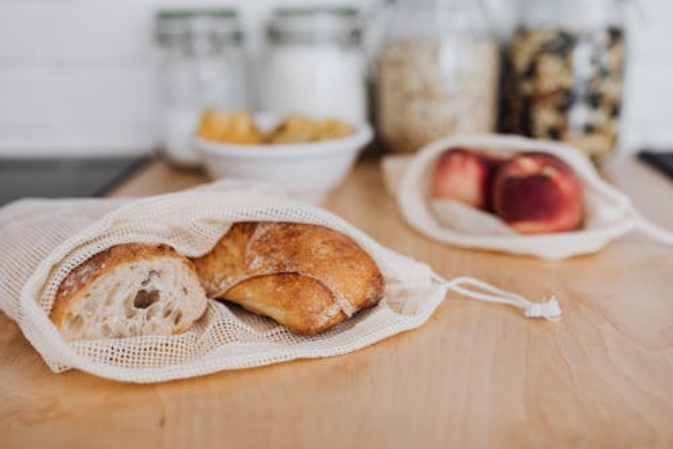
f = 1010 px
Query: the glass jar @ (197, 73) vs the jar lid @ (315, 24), which is bigger irl
Result: The glass jar.
Query: To pick up the glass jar @ (197, 73), how wide is it across?
Result: Approx. 9.9 cm.
Query: Compute the norm of the vector from the bread @ (291, 274) to the white drawstring string @ (506, 298).
Result: Approx. 17.7 cm.
Query: Find the true width of the bread @ (291, 274).
Result: Approx. 7.7 cm.
Query: Whats the length of the bowl of snacks @ (281, 150)
Result: Approx. 15.6 cm.
